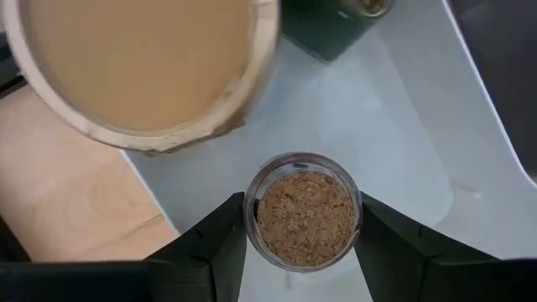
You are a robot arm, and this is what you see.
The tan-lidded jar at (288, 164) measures 3.6 cm across.
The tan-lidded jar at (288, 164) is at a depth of 8.7 cm.
